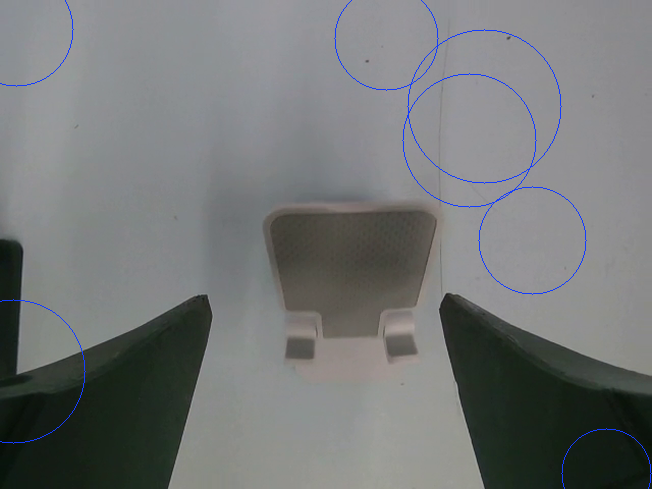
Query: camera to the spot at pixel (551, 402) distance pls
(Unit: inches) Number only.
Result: 3.0
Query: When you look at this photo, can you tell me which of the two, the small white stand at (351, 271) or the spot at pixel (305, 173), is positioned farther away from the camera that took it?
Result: spot at pixel (305, 173)
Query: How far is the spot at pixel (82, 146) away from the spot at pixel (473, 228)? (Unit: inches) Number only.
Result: 10.5
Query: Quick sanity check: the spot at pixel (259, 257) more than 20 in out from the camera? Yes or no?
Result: no
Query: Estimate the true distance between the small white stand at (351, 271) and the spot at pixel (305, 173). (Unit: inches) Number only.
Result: 4.7
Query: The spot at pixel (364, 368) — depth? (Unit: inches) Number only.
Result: 10.0
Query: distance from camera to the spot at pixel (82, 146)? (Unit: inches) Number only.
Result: 10.5
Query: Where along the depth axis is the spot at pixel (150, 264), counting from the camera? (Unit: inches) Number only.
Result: 10.2
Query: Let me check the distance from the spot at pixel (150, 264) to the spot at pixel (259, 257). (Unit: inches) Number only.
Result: 2.8
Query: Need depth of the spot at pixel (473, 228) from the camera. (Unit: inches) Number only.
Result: 10.1
